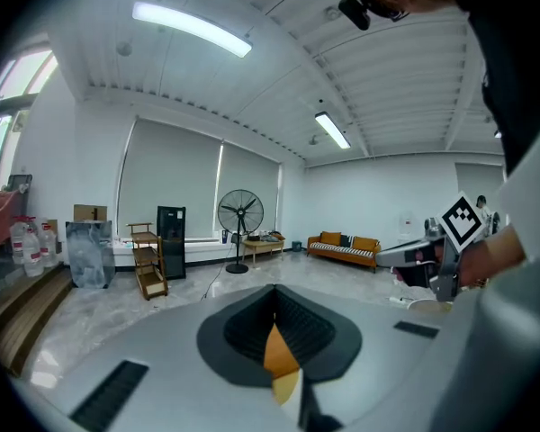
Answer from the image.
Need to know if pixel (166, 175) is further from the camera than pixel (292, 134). no
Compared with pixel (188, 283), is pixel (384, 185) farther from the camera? yes
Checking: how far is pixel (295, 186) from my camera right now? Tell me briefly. 4.02 meters from the camera.
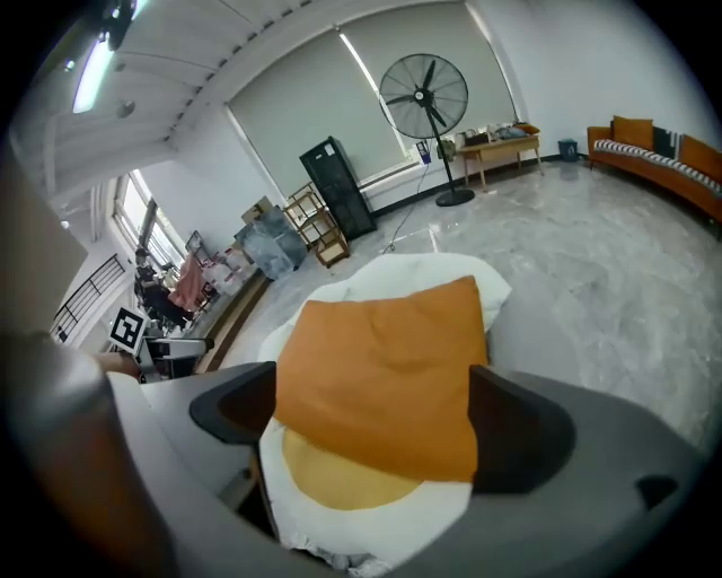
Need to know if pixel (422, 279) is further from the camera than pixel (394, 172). no
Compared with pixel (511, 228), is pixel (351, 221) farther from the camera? yes
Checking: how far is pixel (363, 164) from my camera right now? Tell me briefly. 1.94 meters from the camera.
